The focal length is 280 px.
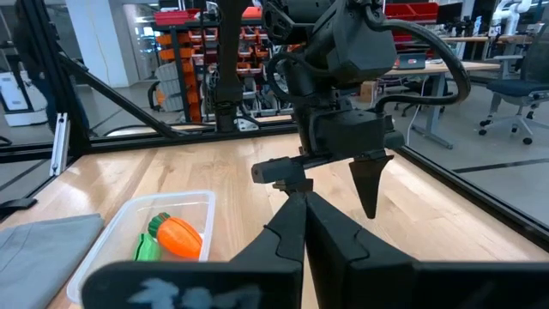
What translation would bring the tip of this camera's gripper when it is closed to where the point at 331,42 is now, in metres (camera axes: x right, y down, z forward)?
(0.039, -0.122, 0.142)

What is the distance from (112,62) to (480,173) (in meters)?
5.636

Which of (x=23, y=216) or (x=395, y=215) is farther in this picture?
(x=23, y=216)

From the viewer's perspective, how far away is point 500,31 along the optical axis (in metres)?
3.484

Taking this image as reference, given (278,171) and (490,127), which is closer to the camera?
(278,171)

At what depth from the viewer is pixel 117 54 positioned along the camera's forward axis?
4.878 meters

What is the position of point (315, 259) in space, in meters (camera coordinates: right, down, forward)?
(0.012, 0.031, 0.084)

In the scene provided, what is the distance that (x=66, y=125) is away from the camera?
2.084 feet

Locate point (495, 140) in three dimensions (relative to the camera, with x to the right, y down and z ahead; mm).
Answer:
(2465, -180, 3084)

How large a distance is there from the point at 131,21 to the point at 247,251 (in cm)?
606.1

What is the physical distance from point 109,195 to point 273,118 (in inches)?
20.25

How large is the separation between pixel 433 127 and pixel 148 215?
11.554ft

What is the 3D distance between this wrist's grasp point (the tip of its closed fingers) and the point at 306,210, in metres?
0.023

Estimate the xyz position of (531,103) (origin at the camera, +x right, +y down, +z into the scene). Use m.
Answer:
(2.821, -0.585, 3.033)

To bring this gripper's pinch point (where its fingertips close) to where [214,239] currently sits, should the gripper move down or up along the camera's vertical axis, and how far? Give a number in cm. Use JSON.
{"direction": "down", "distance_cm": 9.4}

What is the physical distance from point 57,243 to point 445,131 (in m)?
3.898

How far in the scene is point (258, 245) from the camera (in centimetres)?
6.3

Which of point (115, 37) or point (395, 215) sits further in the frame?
point (115, 37)

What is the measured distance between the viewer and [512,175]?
2344 mm

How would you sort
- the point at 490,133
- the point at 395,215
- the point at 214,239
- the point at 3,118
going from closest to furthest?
1. the point at 214,239
2. the point at 395,215
3. the point at 490,133
4. the point at 3,118

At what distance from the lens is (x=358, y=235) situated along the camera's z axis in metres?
0.068

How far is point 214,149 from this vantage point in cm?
68.2

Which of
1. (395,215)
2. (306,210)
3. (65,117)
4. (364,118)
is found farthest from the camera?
(65,117)

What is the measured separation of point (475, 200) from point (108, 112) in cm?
431.8

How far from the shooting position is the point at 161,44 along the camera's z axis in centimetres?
267.1

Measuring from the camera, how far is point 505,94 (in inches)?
121.73

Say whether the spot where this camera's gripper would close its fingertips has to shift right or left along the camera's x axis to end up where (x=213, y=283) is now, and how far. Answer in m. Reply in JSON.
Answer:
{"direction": "left", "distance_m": 0.019}
